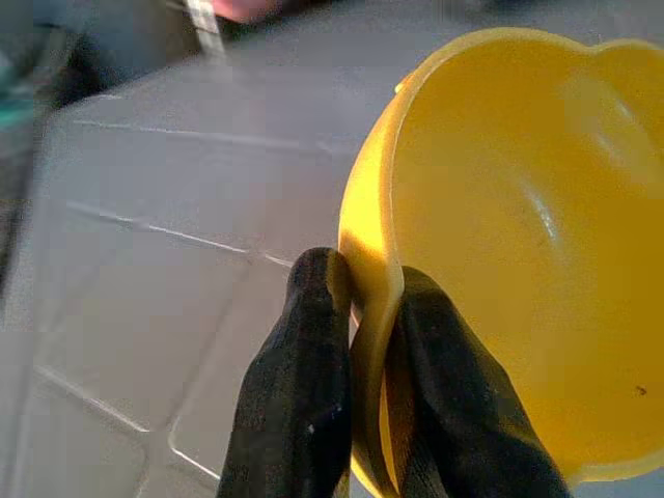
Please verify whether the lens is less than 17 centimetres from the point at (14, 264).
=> no
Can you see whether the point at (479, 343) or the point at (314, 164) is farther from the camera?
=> the point at (314, 164)
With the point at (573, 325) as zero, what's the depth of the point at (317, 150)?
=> 17.3 centimetres
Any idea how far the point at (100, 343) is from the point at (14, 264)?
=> 13.7 centimetres
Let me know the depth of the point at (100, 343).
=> 23.2 centimetres
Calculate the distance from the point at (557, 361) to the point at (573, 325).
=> 1.5 centimetres
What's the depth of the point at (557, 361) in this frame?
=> 14.4 centimetres
